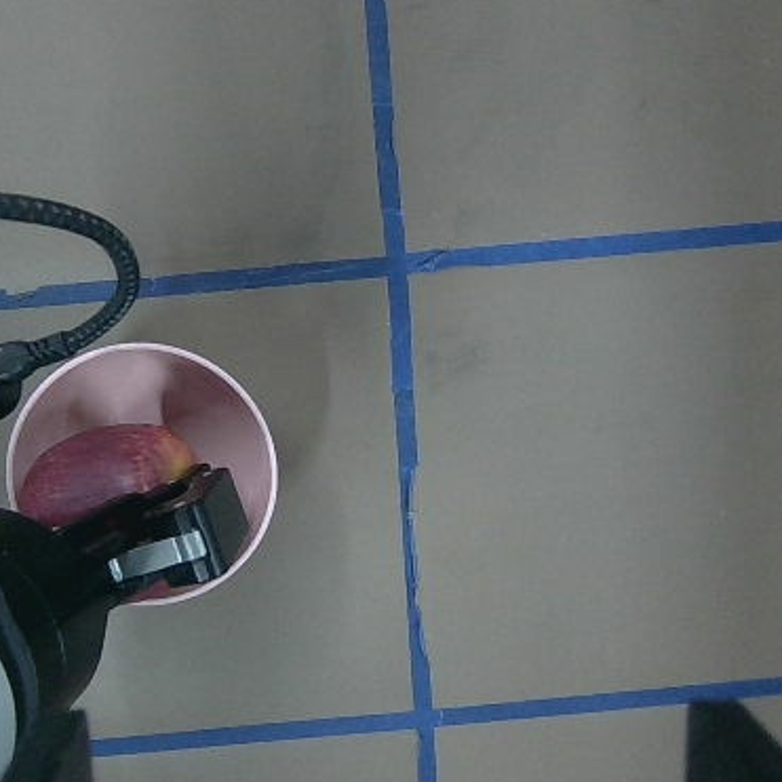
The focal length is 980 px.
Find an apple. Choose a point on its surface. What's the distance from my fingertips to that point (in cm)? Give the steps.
Where the fingertips would meet: pixel (382, 728), depth ≈ 16.0 cm
Apple: pixel (98, 466), depth ≈ 40.5 cm
Ahead = object depth − fingertip depth = 40.5 − 16.0 = 24.5 cm
Right of the fingertips ≈ -9.9 cm
Down from the fingertips ≈ -2.0 cm
Total distance = √(ahead² + right² + down²) = √(24.5² + (-9.9)² + (-2.0)²) = 26.5 cm
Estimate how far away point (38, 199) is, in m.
0.46
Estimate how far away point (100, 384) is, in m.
0.46
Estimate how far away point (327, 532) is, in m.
0.49
